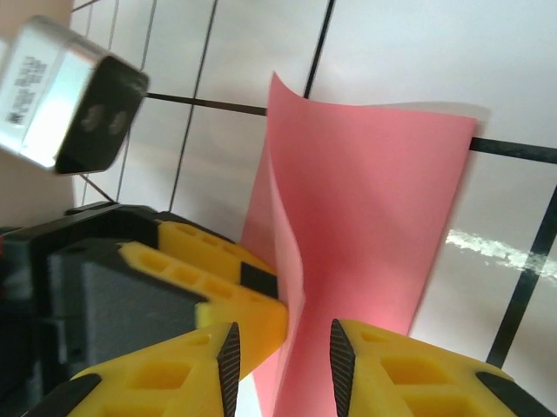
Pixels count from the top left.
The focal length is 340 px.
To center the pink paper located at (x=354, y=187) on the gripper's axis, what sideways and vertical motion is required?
right: 1.1 inches, up: 0.9 inches
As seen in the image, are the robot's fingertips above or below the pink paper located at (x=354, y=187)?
below
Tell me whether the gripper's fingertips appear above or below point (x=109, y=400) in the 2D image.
above
